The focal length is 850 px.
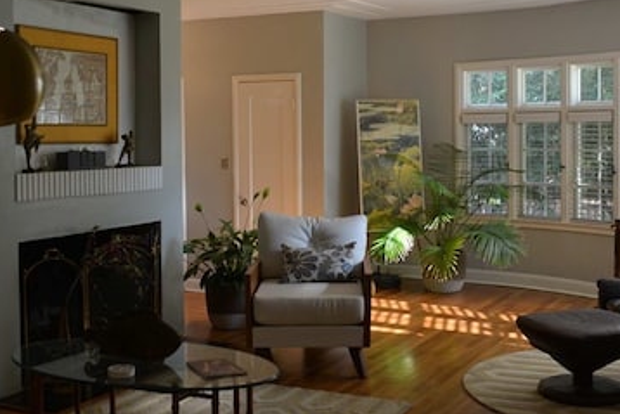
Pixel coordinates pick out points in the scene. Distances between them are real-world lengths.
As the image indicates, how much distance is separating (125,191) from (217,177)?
268cm

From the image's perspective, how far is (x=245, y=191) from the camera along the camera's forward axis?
7.95m

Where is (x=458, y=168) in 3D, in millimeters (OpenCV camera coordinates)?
(1399, -361, 7980)

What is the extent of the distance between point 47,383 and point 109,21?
232cm

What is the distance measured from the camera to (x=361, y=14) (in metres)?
7.89

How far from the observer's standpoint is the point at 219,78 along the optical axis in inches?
316

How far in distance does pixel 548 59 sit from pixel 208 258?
11.5 feet

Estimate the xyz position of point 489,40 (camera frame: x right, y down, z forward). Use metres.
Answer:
(1.66, -1.54, 7.75)

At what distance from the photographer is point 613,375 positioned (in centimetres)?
498

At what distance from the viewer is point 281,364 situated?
535 cm

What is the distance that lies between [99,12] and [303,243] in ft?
6.56

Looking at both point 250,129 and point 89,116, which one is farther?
point 250,129

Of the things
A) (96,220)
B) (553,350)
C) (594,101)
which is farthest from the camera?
(594,101)

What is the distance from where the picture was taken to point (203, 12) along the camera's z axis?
25.3ft

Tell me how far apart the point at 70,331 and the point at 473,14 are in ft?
15.4

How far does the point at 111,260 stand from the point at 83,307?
1.04ft

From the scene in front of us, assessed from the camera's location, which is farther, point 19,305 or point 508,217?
point 508,217

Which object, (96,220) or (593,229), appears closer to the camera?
(96,220)

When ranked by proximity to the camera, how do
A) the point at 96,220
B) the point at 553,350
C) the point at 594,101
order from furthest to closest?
the point at 594,101 → the point at 96,220 → the point at 553,350

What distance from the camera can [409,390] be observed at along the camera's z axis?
4.75m

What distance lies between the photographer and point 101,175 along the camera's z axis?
5216 millimetres

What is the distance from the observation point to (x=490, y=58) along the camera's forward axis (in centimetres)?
775

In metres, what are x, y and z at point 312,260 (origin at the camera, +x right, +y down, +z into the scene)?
(0.02, 0.34, 5.43)
